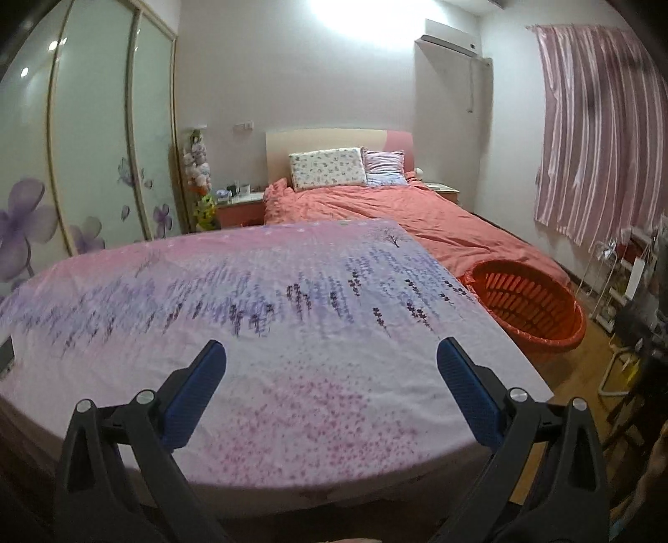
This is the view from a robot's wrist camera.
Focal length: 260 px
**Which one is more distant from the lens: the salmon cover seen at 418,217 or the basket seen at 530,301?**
The salmon cover

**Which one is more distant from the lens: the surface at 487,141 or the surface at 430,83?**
The surface at 487,141

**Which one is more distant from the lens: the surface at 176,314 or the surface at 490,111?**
The surface at 490,111

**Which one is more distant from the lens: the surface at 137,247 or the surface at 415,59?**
The surface at 415,59

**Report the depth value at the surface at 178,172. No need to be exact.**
2.0 metres

